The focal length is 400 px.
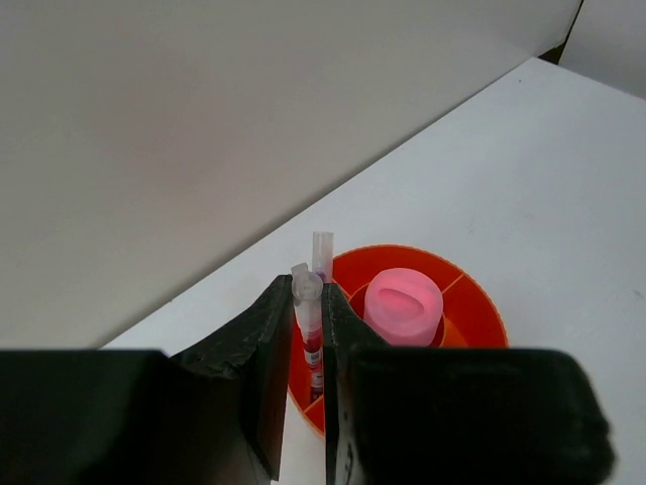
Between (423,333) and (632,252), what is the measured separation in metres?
0.318

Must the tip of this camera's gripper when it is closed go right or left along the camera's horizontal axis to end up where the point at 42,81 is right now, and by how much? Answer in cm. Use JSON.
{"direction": "left", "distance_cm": 15.0}

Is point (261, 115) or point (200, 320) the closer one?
point (261, 115)

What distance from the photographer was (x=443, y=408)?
0.031 m

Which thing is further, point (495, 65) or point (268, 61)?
point (495, 65)

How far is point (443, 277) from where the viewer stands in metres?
0.294

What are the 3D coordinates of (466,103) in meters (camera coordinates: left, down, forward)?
(-0.201, -0.199, 0.550)

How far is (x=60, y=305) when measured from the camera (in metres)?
0.320

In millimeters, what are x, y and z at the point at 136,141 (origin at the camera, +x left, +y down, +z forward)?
(131, -73, 277)

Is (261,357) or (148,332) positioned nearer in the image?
(261,357)

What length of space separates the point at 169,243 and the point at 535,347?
0.337 metres

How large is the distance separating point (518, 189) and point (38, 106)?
447mm

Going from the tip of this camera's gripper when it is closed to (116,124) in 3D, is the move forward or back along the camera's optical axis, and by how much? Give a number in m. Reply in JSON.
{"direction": "forward", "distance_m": 0.111}

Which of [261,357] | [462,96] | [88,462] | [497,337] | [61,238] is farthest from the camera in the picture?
[462,96]

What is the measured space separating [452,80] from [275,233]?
29.8 cm

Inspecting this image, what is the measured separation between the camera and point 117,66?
238 millimetres

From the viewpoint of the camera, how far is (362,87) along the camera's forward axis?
398 millimetres

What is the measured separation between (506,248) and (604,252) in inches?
3.71

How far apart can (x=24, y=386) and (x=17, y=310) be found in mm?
338

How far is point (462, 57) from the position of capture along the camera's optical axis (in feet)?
1.574

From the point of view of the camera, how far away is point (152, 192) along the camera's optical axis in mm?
312

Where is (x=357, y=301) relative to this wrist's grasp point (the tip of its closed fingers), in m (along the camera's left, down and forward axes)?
(-0.028, 0.018, 0.100)

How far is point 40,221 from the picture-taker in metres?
0.267

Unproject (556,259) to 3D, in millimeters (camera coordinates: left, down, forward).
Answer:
(-233, 13, 392)

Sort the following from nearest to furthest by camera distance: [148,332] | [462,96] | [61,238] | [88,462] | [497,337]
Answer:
1. [88,462]
2. [497,337]
3. [61,238]
4. [148,332]
5. [462,96]

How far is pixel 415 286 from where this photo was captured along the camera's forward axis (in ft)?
0.683

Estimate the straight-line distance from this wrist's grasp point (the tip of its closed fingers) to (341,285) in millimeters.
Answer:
160
